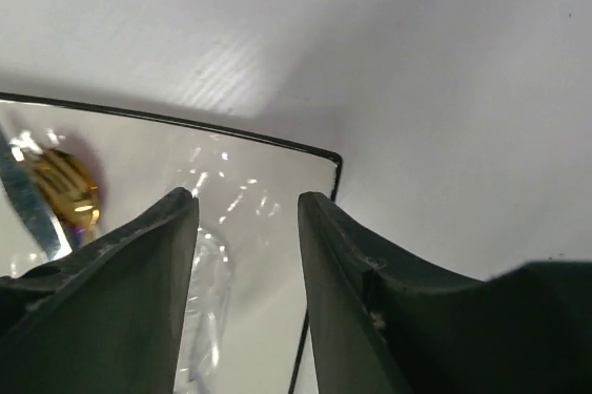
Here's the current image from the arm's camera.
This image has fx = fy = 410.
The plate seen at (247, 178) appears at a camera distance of 23cm.
